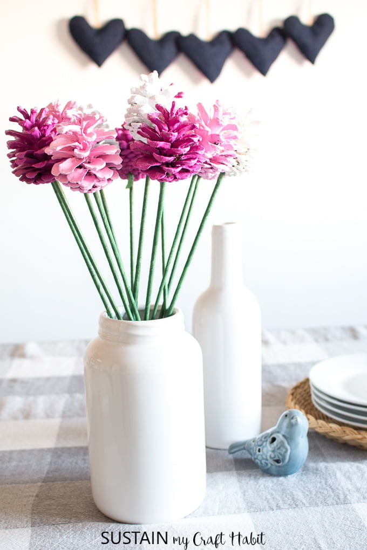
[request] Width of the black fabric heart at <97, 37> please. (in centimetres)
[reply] 9.0 centimeters
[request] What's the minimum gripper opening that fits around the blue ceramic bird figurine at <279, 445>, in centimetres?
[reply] 6.2 centimeters
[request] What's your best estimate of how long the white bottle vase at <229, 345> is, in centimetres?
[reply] 23.1 centimeters
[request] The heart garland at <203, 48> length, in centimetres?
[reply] 43.4 centimeters
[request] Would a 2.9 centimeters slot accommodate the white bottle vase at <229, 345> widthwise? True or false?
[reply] false
